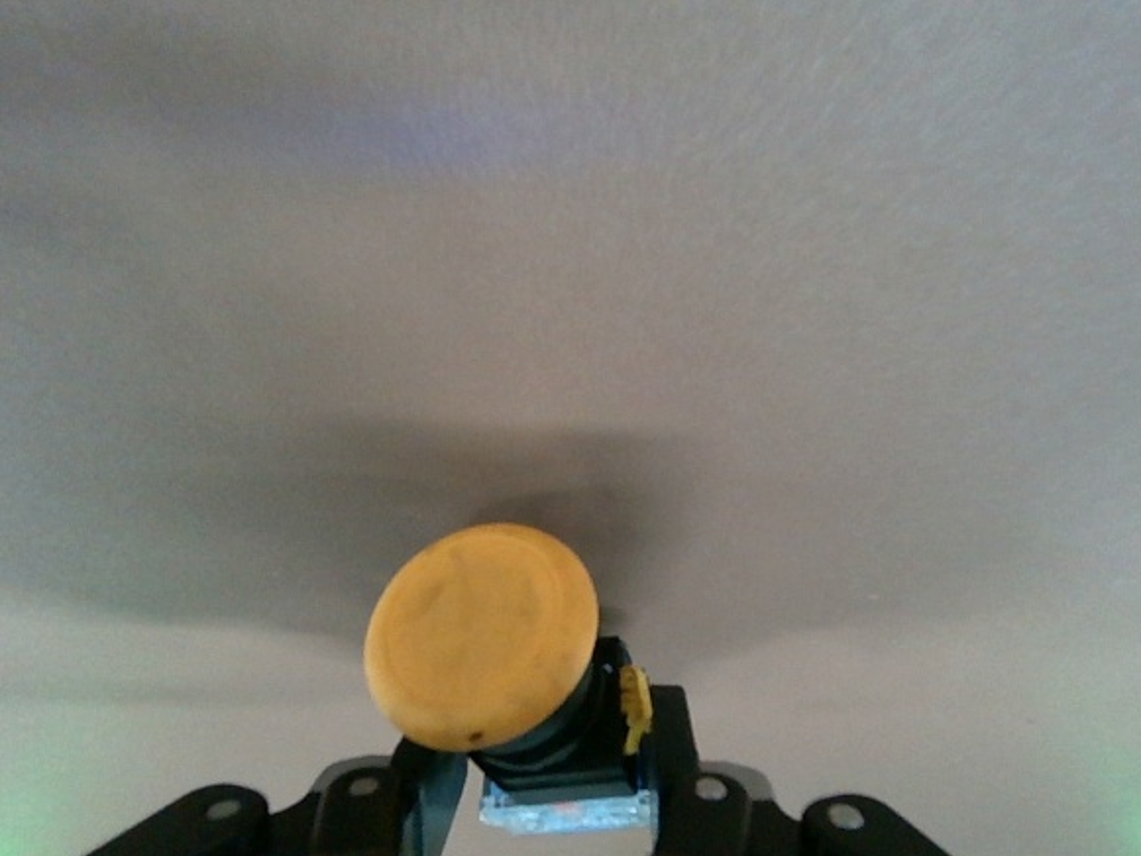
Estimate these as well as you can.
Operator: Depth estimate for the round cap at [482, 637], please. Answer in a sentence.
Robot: Seen from the camera, the round cap at [482, 637] lies at a depth of 113 millimeters.
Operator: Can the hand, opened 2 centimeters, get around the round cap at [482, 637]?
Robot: no
